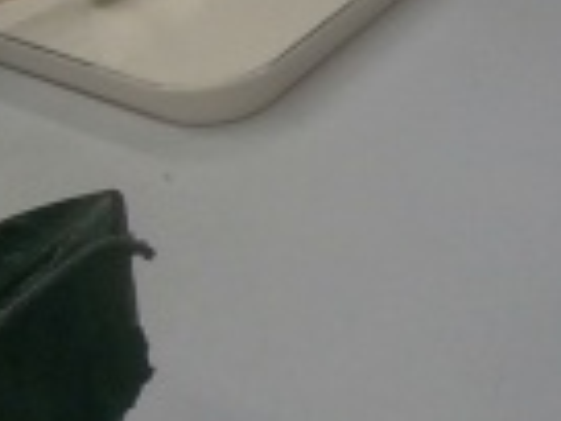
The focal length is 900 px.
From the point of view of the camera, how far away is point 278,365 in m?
0.211

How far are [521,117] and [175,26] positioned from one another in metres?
0.136

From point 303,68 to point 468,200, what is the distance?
0.080 metres

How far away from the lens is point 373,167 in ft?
0.859

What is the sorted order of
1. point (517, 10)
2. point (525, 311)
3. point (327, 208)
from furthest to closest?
point (517, 10) → point (327, 208) → point (525, 311)

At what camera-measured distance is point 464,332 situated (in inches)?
8.21

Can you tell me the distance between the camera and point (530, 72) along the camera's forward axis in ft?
0.945

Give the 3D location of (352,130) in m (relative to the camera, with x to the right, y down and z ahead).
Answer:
(0.023, -0.025, 0.276)

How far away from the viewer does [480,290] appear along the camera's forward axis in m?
0.217

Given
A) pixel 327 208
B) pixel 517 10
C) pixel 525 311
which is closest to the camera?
pixel 525 311

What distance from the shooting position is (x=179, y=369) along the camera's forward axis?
0.707 ft

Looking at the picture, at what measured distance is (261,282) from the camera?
233 mm

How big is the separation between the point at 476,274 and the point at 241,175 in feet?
0.260

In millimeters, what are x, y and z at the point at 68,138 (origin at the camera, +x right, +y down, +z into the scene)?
(-62, -22, 294)

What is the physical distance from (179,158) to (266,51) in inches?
2.38

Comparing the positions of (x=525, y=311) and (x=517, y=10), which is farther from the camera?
(x=517, y=10)

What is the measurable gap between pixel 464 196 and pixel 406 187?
0.66 inches

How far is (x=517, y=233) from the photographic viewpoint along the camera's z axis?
0.759ft

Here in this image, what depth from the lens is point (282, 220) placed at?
0.249 meters

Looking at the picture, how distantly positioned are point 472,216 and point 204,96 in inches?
3.47

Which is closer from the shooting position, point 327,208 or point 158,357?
point 158,357

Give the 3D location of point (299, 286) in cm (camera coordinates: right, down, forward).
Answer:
(0.6, 1.9, 22.9)
